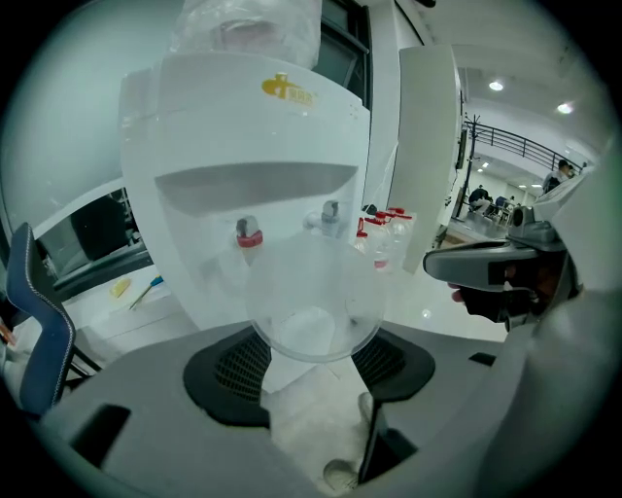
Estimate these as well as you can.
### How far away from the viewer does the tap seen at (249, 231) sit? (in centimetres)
Close to 12.9 centimetres.

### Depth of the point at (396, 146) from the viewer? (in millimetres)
The camera is 898 millimetres from the point at (396, 146).

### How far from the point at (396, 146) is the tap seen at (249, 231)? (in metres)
About 1.289 metres.

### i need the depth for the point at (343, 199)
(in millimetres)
Estimated at 241 millimetres.

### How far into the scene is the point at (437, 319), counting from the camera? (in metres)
Close to 0.738 metres.

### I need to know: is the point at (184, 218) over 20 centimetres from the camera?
No

